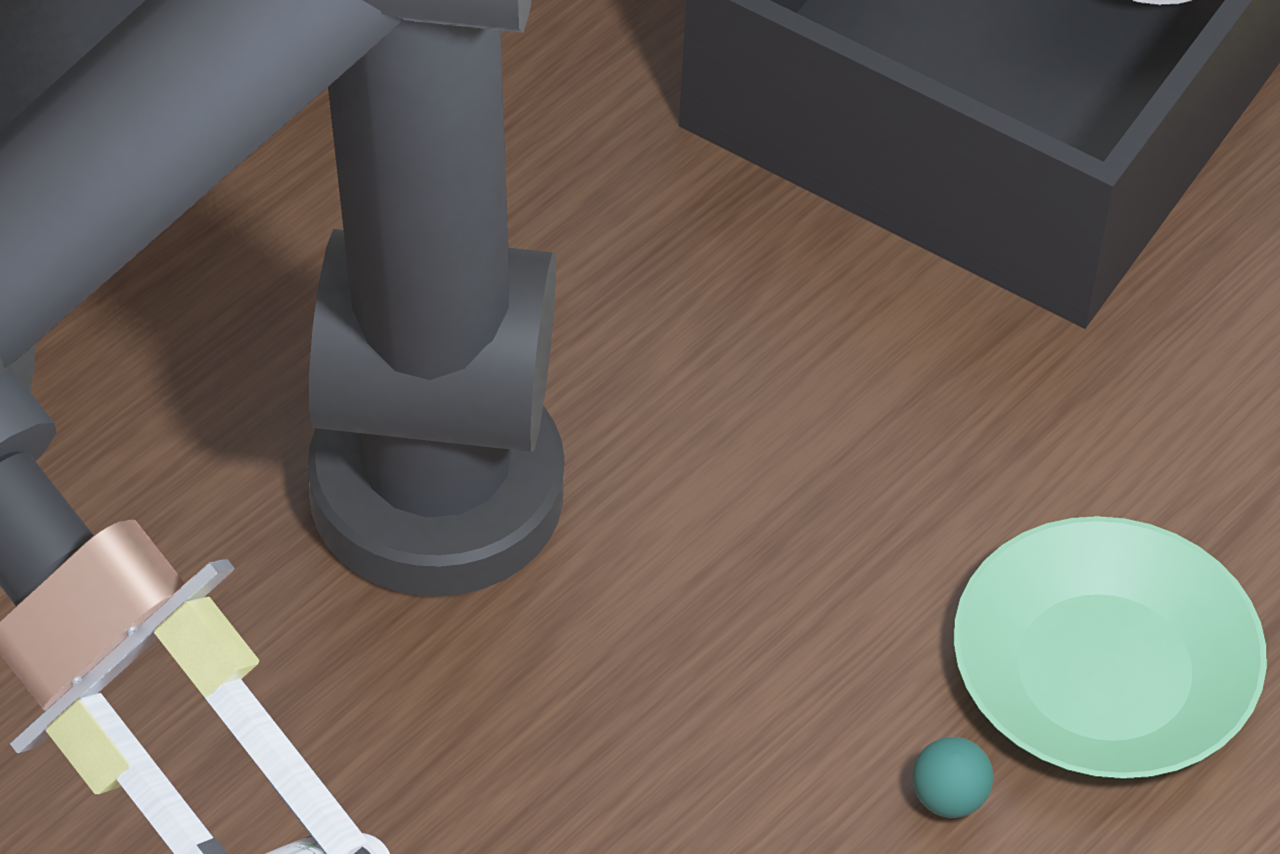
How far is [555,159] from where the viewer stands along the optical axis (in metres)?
2.239

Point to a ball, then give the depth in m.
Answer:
[952,777], 1.963 m

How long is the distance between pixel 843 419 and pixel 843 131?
0.527 ft

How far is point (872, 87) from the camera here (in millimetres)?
2136

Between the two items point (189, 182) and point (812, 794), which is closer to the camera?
point (189, 182)

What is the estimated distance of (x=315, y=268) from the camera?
2.188 metres

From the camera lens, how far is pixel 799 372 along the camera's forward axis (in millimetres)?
2156

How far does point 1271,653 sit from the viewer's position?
2057 mm

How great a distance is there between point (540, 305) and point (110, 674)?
1.103 feet

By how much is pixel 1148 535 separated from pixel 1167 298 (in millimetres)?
178

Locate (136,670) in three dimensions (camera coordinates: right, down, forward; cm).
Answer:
(-25.4, 12.3, 202.9)

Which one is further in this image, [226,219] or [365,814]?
[226,219]

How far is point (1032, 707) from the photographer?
202.6 cm

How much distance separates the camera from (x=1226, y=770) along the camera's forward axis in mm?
2014

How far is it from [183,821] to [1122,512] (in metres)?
0.614

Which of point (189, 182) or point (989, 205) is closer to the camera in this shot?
point (189, 182)

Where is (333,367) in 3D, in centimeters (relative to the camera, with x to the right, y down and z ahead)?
(-14.8, -2.9, 194.9)

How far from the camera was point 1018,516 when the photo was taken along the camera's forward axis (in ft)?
6.901
